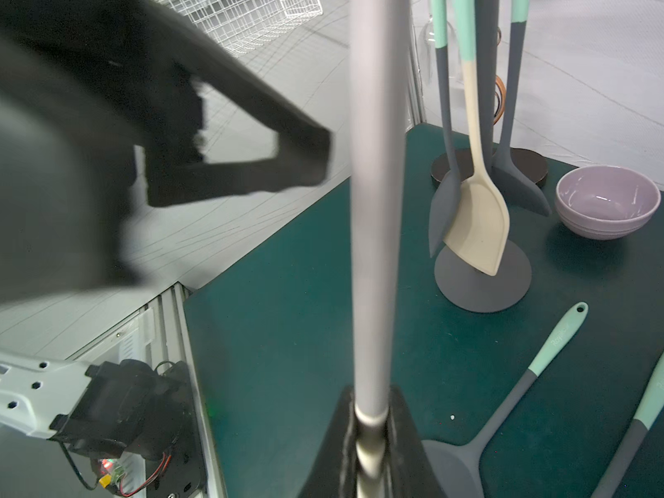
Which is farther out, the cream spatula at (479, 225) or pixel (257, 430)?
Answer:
The farther one is pixel (257, 430).
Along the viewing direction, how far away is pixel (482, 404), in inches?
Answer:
It's 12.2 in away.
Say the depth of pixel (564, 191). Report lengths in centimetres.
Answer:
Maybe 38.1 cm.
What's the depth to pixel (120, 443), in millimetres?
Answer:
333 mm.
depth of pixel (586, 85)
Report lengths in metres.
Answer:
The camera is 0.413 m from pixel (586, 85).
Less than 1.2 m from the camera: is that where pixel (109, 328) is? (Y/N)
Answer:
Y
